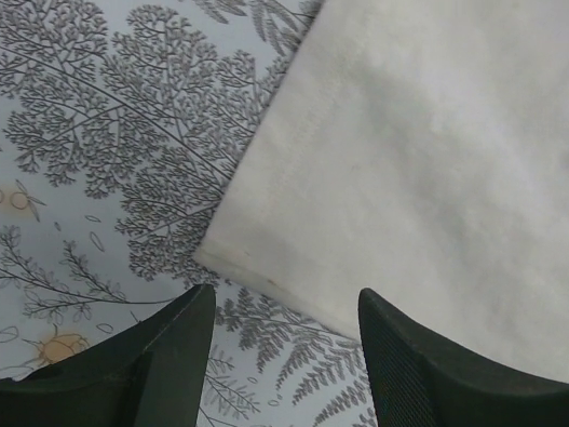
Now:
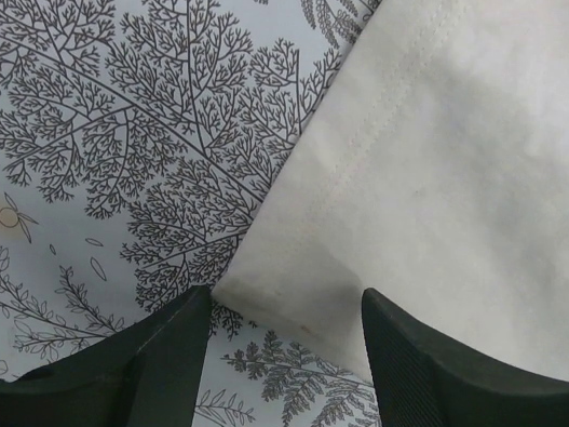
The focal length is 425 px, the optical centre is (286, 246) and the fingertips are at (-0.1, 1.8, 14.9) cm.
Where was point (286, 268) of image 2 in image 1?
[253, 232]
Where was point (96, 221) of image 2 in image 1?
[94, 200]
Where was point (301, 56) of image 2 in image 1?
[256, 63]
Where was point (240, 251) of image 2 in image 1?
[214, 220]
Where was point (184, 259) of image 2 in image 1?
[168, 230]
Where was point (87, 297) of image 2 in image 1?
[88, 266]
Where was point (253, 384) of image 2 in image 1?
[230, 335]
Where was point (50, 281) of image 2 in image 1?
[55, 254]
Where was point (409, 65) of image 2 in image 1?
[339, 67]
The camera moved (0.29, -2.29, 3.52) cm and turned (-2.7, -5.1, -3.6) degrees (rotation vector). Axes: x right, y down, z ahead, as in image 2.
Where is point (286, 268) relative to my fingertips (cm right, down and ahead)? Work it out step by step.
Same point in image 1: (253, 232)
Lens distortion: small
With the camera's turn undone = (253, 232) rotated by (2.7, 5.1, 3.6) degrees = (292, 211)
Parallax in y = 211 - 268 = -57 px
Pixels from centre = 211 - 246 = -35 px
Depth = (focal length * move down - pixels from centre * move ahead) / parallax = (425 * (-2.29) - (-35) * 3.52) / (-57) = (-973.25 - (-123.2)) / (-57) = -850.05 / (-57) = 14.9 cm
Right of the camera = (x - centre x) * depth / focal length = (286 - 286) * 14.9 / 425 = 0.0 cm
Down from the camera = (y - centre y) * depth / focal length = (268 - 246) * 14.9 / 425 = 0.8 cm
Offset = (right, down, depth) - fingertips = (0.0, 0.8, 14.9) - (-0.1, 1.8, 14.9) = (0.1, -1.0, 0.0) cm
If I closed now, would that point be between the fingertips? maybe
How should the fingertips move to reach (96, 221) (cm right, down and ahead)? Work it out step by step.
Same point in image 1: (94, 200)
Lens distortion: small
With the camera's turn undone = (94, 200) rotated by (2.7, 5.1, 3.6) degrees = (141, 171)
Parallax in y = 171 - 221 = -50 px
Pixels from centre = 171 - 246 = -75 px
Depth = (focal length * move down - pixels from centre * move ahead) / parallax = (425 * (-2.29) - (-75) * 3.52) / (-50) = (-973.25 - (-264)) / (-50) = -709.25 / (-50) = 14.2 cm
Right of the camera = (x - centre x) * depth / focal length = (96 - 286) * 14.2 / 425 = -6.3 cm
Down from the camera = (y - centre y) * depth / focal length = (221 - 246) * 14.2 / 425 = -0.8 cm
Offset = (right, down, depth) - fingertips = (-6.3, -0.8, 14.2) - (-0.1, 1.8, 14.9) = (-6.2, -2.6, -0.7) cm
If I closed now, would that point be between the fingertips? no
